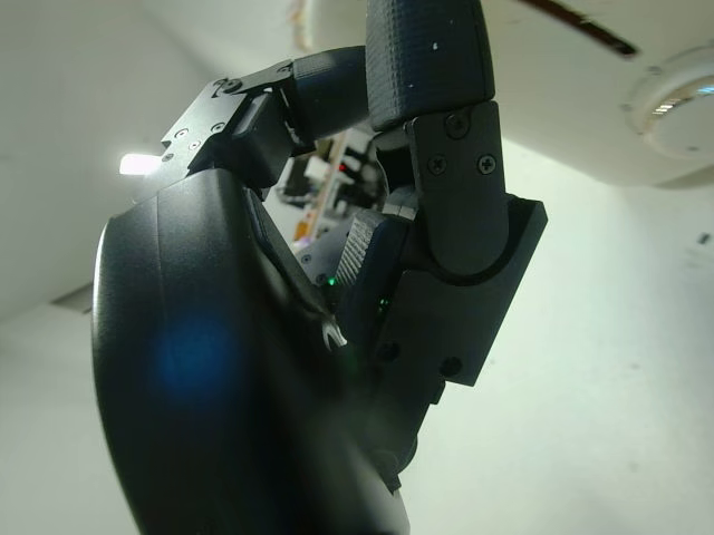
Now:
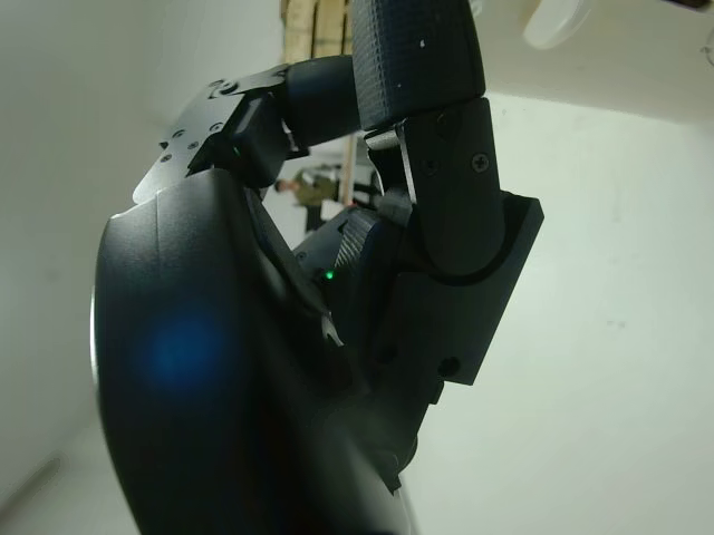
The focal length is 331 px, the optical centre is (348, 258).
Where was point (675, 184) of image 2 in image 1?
[585, 242]
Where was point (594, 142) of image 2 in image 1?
[536, 174]
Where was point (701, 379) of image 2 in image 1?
[542, 440]
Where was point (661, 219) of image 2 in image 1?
[561, 272]
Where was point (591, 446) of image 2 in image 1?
[442, 466]
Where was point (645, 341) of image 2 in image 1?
[510, 386]
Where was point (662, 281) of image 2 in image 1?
[541, 334]
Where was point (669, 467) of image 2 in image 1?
[493, 512]
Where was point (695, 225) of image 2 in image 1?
[587, 290]
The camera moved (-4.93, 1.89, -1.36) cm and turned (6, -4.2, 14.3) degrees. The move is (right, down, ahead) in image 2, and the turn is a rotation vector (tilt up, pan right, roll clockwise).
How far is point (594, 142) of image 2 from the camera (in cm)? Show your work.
In image 1: (536, 174)
Lens distortion: small
Without the rotation = (536, 174) rotated by (-6, 4.2, -14.3) degrees = (540, 160)
Parallax in x = 540 − 594 = -54 px
Pixels from centre = 540 − 348 = 192 px
Depth = (focal length × move right − pixels from centre × move ahead) ÷ parallax = (331 × (-4.93) − 192 × (-1.36)) ÷ (-54) = (-1631.83 − (-261.12)) ÷ (-54) = -1370.71 ÷ (-54) = 25.4 cm
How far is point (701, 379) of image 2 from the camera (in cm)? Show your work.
In image 1: (542, 440)
Lens distortion: too large to triangulate
Estimated depth ≈ 16.5 cm
